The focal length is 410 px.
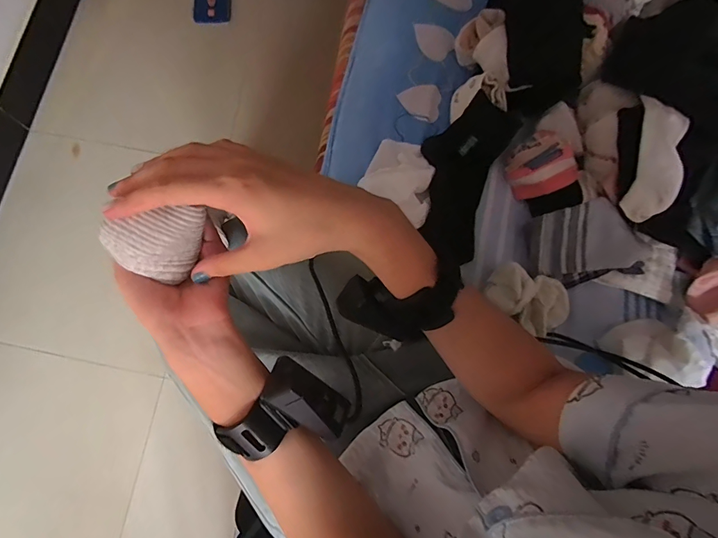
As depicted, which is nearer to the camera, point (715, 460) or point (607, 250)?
point (715, 460)

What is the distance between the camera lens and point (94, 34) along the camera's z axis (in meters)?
1.169

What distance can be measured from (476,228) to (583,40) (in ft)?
0.812

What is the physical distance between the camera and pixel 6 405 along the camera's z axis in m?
0.933

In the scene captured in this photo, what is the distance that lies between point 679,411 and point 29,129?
1.470 meters

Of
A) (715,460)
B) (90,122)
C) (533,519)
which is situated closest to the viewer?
(533,519)

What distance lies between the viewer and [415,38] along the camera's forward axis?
60.1 cm

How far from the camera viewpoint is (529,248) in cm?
53.7

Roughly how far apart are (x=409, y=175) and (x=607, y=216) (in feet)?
0.779

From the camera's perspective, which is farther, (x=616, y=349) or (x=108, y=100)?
(x=108, y=100)

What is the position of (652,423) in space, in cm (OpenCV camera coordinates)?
(17.3, 9.2, 25.8)

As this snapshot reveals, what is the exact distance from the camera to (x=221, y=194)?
0.240 metres

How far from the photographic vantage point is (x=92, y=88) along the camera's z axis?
1.131m

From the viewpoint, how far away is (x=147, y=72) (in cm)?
118.2

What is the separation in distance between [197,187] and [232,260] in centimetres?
5.5

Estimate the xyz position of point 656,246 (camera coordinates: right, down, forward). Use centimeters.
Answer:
(36.1, -2.8, 53.3)

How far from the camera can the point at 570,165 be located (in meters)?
0.512

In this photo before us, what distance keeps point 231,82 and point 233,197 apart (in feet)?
4.064

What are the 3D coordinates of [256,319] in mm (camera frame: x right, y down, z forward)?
(-127, 62, 485)

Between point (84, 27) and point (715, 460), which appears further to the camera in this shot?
point (84, 27)

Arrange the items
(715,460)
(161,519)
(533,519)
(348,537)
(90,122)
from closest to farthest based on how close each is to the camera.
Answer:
(533,519) → (715,460) → (348,537) → (161,519) → (90,122)

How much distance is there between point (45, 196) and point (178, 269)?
1.079 m

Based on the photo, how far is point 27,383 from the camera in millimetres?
948
